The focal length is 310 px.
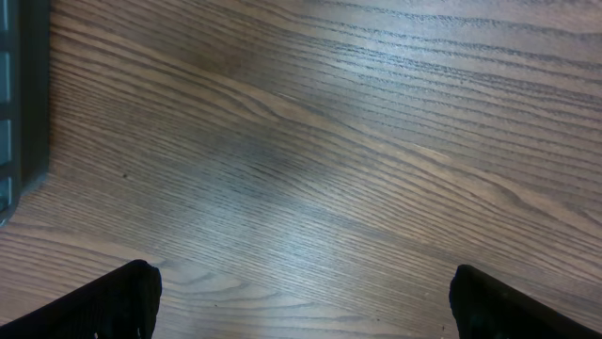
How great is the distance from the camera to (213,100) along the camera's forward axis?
20.9 cm

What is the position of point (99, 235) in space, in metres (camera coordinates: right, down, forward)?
(-0.168, 0.054, 0.250)

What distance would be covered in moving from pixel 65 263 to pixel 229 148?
0.601 ft

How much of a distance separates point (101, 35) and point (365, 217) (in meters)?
0.223

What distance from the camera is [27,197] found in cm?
23.7

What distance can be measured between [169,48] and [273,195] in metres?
0.123

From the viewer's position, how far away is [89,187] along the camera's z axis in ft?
0.767

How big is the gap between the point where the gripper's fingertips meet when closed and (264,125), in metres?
0.139

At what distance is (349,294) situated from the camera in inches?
10.70

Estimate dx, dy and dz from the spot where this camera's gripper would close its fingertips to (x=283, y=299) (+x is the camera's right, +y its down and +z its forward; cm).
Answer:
(-1.6, 8.3, 17.9)

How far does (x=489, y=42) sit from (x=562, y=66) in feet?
0.174

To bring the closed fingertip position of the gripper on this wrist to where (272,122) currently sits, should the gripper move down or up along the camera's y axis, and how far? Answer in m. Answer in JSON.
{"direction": "up", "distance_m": 0.067}

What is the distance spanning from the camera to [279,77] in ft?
0.668

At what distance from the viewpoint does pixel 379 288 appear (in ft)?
0.882

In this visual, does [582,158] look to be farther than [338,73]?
Yes

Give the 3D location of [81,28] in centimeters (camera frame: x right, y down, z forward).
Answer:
(-14.1, -9.0, 19.2)

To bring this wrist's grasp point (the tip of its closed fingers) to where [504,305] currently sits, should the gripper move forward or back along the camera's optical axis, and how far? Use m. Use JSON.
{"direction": "back", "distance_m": 0.024}

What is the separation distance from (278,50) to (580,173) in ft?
0.790

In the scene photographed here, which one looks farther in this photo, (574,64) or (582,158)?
(582,158)

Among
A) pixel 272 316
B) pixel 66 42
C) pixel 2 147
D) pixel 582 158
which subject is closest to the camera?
pixel 2 147

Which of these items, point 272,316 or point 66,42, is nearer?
point 66,42

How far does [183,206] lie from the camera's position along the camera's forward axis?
23.9 cm

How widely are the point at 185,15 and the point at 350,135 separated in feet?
0.433

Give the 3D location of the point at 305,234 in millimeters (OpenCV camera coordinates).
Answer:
(2, 53, 249)

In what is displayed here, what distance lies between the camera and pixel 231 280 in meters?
0.266

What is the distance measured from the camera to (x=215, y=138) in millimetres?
219

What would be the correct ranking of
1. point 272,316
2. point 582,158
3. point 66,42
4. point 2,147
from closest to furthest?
point 2,147
point 66,42
point 582,158
point 272,316
